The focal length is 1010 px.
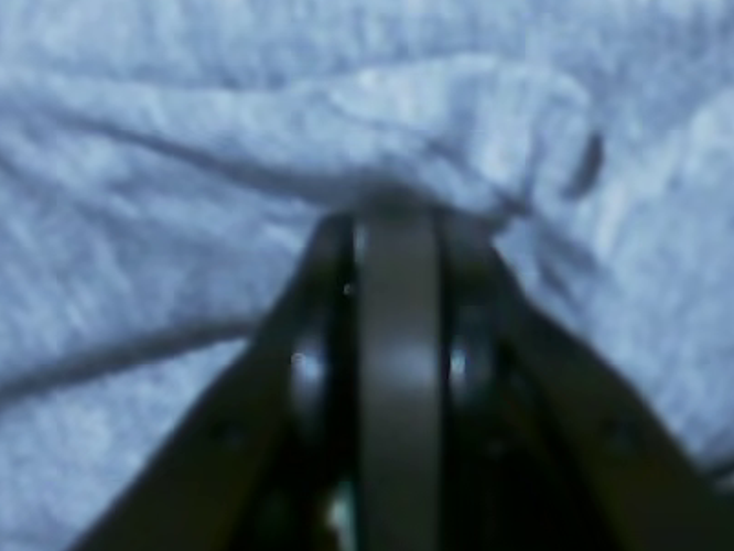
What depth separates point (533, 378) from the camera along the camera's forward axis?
0.086m

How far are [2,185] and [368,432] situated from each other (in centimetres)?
5.2

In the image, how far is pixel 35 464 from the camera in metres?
0.116

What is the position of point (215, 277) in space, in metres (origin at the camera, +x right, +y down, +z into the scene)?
(-0.016, 0.000, 0.111)

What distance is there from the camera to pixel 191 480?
0.253 ft

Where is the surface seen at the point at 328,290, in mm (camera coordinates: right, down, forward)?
(-3, 2, 96)

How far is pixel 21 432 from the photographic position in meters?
0.116

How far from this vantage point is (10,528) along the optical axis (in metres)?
0.116

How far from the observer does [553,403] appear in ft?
0.272

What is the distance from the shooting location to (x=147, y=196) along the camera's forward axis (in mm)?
111

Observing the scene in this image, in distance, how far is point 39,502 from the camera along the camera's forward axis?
116mm

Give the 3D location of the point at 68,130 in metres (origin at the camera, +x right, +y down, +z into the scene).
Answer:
(-0.032, -0.015, 0.110)

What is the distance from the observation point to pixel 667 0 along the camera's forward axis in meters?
0.108
